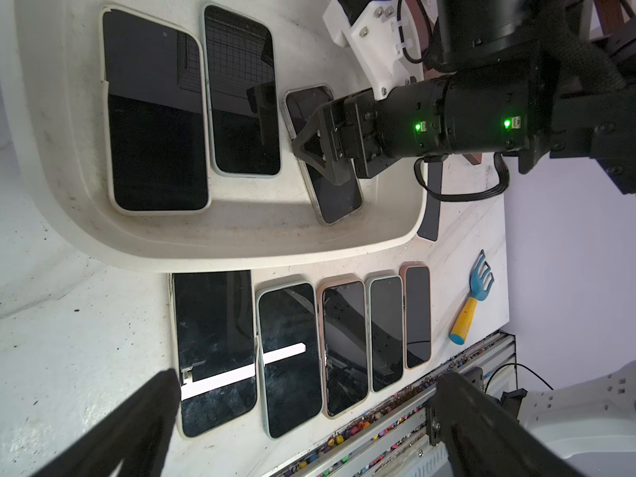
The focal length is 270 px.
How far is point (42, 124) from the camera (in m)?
0.14
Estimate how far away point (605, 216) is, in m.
0.56
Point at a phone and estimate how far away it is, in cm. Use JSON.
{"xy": [287, 313], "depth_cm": 29.4}
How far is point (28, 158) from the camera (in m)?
0.13
